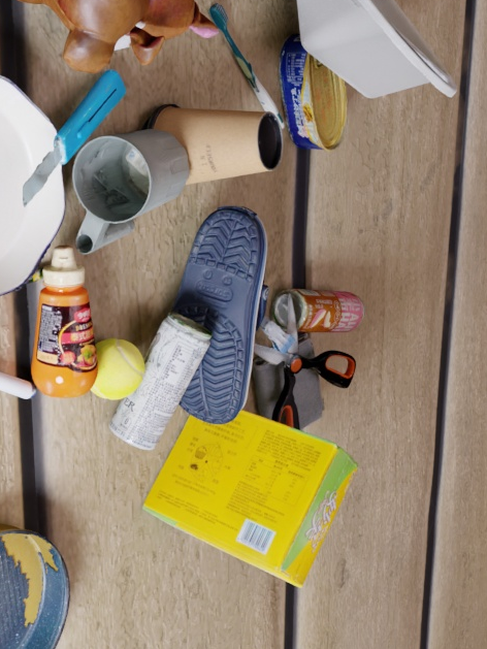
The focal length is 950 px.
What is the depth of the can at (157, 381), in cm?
104.0
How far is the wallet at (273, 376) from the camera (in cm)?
127.4
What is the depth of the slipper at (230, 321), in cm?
109.8
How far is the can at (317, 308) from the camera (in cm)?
127.7
